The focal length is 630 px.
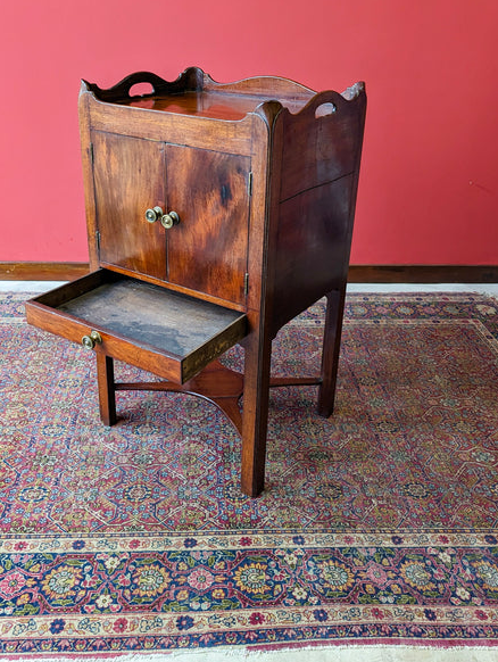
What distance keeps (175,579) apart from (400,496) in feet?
2.25

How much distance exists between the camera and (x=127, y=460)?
1.94 m

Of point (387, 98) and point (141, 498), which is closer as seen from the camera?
point (141, 498)

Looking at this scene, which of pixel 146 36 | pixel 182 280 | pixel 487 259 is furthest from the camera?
pixel 487 259

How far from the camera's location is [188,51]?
2669 millimetres

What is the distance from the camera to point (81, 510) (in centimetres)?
175

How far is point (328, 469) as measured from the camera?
194 cm

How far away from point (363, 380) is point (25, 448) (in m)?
1.21

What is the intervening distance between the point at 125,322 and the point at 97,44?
160 cm

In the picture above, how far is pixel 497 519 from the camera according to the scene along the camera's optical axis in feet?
5.85

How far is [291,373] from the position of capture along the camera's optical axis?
2405mm

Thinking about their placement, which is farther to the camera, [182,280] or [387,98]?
[387,98]

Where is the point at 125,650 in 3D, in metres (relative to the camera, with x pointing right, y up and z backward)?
(-0.27, -0.69, -1.39)

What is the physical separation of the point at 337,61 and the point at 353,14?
20 cm

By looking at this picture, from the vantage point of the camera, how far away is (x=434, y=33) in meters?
2.69

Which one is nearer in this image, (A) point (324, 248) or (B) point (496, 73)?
(A) point (324, 248)

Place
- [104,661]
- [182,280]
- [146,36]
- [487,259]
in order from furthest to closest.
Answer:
1. [487,259]
2. [146,36]
3. [182,280]
4. [104,661]

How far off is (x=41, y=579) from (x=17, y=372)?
3.24ft

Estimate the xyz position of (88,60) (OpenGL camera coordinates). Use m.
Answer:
(-0.70, 1.18, -2.66)

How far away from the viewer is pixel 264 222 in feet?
4.71

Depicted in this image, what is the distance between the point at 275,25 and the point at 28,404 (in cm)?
185

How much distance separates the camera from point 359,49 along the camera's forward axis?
269 centimetres

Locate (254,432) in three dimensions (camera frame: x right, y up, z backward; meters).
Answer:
(0.01, -0.27, -1.71)
